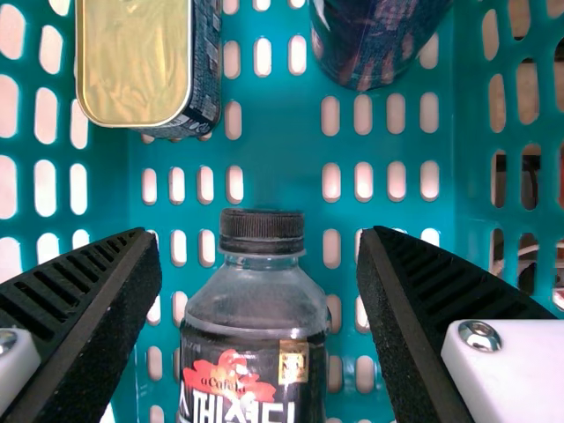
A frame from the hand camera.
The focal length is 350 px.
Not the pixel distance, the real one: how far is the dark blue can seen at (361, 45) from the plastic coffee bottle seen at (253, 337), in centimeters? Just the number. 12.2
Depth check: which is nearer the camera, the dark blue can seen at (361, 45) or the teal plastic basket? dark blue can
